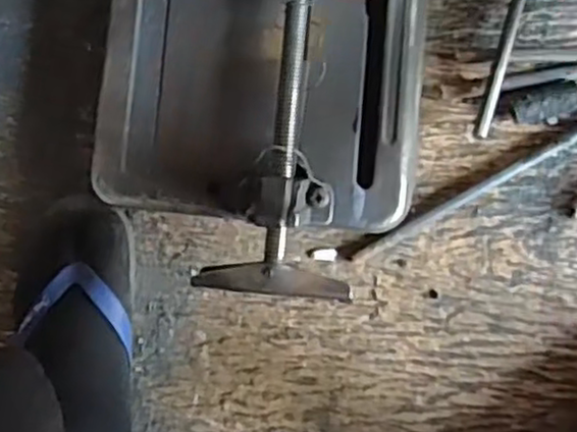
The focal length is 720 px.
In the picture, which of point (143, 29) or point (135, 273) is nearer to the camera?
point (143, 29)

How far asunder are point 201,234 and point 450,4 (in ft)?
0.970

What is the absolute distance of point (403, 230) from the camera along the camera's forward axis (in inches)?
24.09

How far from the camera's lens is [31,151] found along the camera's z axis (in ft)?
2.172

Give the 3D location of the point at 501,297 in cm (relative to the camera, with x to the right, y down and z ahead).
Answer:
(17.6, 6.4, 61.0)

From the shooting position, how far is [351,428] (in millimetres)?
635

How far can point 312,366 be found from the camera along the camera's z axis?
2.091 ft

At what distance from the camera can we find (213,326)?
2.123 ft

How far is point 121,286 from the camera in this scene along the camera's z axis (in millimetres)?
629

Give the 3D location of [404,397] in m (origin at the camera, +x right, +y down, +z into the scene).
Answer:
(0.097, 0.148, 0.628)

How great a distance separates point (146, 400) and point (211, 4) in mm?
346

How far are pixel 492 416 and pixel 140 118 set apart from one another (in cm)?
37.6

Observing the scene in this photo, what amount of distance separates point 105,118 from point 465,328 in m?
0.343

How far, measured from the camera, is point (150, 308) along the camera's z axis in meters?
0.653

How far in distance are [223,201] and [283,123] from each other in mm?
83

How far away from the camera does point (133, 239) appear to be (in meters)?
0.650

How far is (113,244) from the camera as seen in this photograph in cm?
62.2

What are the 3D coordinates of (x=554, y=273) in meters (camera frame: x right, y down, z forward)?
(0.218, 0.045, 0.601)

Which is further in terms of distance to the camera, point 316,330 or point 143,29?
point 316,330

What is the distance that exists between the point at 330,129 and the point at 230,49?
0.335ft
